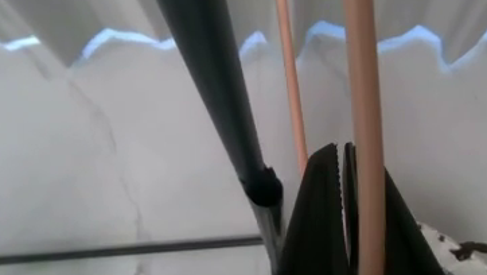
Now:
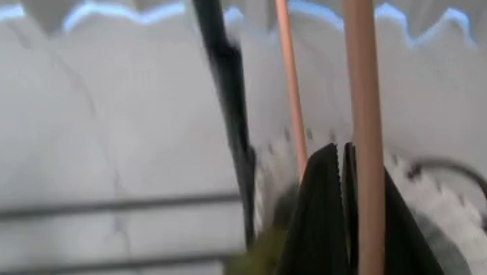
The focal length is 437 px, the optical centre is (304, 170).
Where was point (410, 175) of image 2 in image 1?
[456, 253]
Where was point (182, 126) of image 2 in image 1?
[205, 161]
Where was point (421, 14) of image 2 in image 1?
[460, 38]
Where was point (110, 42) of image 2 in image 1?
[130, 72]
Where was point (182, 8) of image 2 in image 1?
hidden
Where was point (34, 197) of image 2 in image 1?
[55, 239]
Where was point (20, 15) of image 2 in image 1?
[36, 43]
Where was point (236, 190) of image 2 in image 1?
[257, 233]
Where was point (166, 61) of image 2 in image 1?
[187, 91]
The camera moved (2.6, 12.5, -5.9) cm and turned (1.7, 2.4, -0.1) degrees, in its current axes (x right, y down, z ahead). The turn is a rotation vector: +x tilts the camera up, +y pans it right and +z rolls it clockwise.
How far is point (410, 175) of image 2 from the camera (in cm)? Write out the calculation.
Same point in image 1: (456, 253)
Lens distortion: small
With the camera's turn undone = (456, 253) rotated by (-1.7, -2.4, 0.1) degrees = (436, 266)
Shift in y = 266 - 175 = 91 px
Pixels from centre = 266 - 170 = 96 px
Depth = (focal length × move down - pixels from centre × move ahead) / shift = (437 × 12.5 - 96 × (-5.9)) / 91 = (5462.5 - (-566.4)) / 91 = 6028.9 / 91 = 66.3 cm
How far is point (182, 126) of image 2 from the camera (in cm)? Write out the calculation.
Same point in image 1: (205, 161)
Lens distortion: small
With the camera's turn undone = (205, 161) rotated by (-1.7, -2.4, 0.1) degrees = (186, 174)
Shift in y = 174 - 126 = 48 px
Pixels from centre = 174 - 170 = 4 px
Depth = (focal length × move down - pixels from centre × move ahead) / shift = (437 × 12.5 - 4 × (-5.9)) / 48 = (5462.5 - (-23.6)) / 48 = 5486.1 / 48 = 114.3 cm
